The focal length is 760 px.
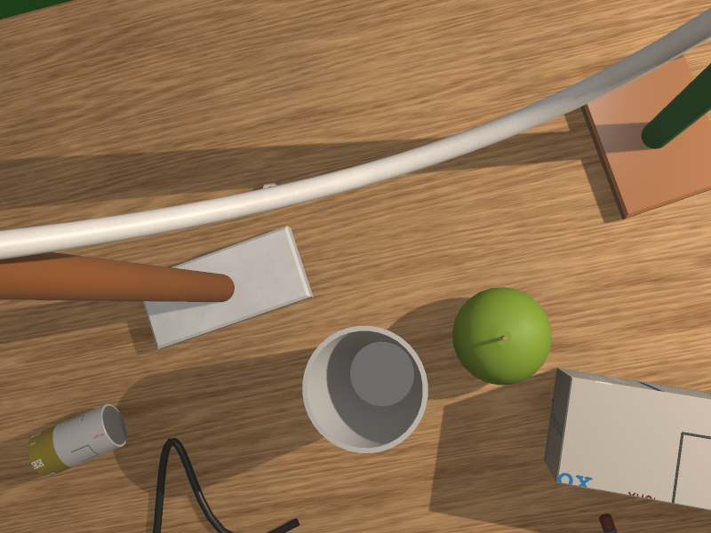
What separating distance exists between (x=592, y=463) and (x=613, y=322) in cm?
11.1

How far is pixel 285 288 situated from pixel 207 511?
0.566 feet

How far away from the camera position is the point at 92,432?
53.6 centimetres

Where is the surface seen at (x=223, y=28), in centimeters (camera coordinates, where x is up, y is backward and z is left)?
(18.0, -57.2, 10.0)

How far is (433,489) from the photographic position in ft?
1.751

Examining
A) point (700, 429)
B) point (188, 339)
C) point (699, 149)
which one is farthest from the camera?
point (188, 339)

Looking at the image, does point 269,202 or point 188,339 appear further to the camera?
point 188,339

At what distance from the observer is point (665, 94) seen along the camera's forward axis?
511mm

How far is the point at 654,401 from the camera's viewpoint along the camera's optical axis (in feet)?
1.477

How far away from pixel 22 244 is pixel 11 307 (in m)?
0.372

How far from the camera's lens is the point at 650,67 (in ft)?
0.944

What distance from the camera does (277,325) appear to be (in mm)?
555

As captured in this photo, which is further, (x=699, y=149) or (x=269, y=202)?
(x=699, y=149)

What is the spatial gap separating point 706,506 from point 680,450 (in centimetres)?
3.5

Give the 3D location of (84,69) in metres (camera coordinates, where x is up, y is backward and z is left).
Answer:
(0.153, -0.586, 0.210)

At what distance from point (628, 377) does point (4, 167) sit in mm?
492

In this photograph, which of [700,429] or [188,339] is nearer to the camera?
[700,429]

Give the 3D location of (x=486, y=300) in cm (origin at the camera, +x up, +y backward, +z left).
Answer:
(-2.2, -48.6, -8.4)

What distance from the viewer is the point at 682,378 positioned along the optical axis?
0.515m

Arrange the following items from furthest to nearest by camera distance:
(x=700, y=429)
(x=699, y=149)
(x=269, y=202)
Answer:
(x=699, y=149), (x=700, y=429), (x=269, y=202)

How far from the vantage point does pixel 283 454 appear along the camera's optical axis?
21.63 inches

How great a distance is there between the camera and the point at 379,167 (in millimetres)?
324

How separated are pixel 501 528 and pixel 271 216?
27.6 cm
